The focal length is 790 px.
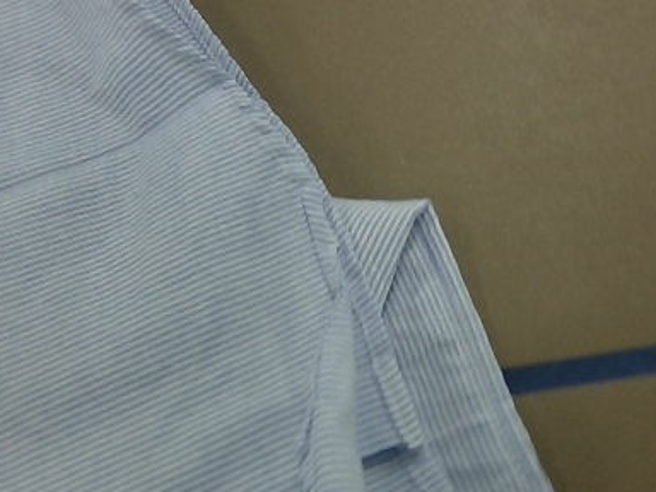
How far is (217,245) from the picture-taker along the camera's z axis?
277mm

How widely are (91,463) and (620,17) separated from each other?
0.251 m

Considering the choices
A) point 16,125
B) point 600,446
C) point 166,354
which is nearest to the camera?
point 600,446

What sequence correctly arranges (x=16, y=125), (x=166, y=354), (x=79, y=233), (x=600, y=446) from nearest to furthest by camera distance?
(x=600, y=446) < (x=166, y=354) < (x=79, y=233) < (x=16, y=125)

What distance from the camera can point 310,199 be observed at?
0.913 ft

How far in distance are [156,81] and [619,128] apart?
6.97 inches

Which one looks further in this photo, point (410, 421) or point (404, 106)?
point (404, 106)

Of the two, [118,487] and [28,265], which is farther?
[28,265]

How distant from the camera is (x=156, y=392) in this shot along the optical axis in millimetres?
265

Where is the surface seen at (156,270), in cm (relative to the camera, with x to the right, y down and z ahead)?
(-5.9, 0.9, 27.9)

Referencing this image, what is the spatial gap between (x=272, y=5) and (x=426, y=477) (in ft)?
0.643

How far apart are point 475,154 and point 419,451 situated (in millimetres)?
111

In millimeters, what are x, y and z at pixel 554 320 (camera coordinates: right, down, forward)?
(77, 25, 263)

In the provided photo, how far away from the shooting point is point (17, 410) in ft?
0.899

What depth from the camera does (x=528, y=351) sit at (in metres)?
0.260

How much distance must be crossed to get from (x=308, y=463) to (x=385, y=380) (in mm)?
35

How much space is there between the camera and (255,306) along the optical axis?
0.269m

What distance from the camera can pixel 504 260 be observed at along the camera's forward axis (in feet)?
0.895

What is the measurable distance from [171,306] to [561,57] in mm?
172

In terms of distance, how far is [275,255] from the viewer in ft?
0.894

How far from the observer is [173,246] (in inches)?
11.07

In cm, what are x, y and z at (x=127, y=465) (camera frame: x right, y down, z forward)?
(-6.3, 7.0, 25.7)

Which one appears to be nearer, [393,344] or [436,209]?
[393,344]
